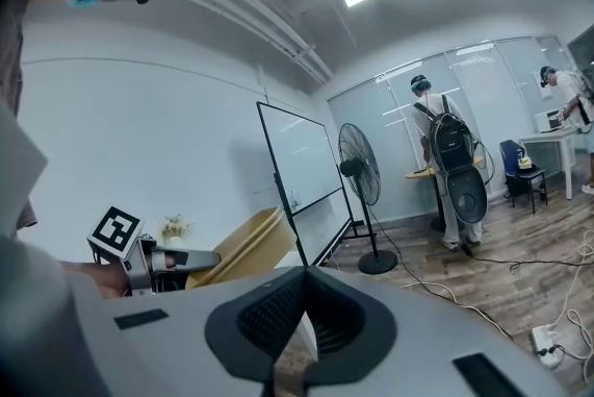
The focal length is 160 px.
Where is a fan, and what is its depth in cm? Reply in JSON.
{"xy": [358, 166], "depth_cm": 142.6}
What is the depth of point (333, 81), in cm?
259.5
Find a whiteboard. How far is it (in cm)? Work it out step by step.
Location: (303, 157)
Opposite edges: (288, 112), (317, 200)
Size in pixels = √((317 - 288)² + (200 - 112)²) = 93 px
Real size ≈ 89.4 cm
Depth = focal length · real size / size in pixels = 160 · 89.4 / 93 = 153.8 cm
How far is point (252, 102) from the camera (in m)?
1.486
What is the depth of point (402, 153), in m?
2.296
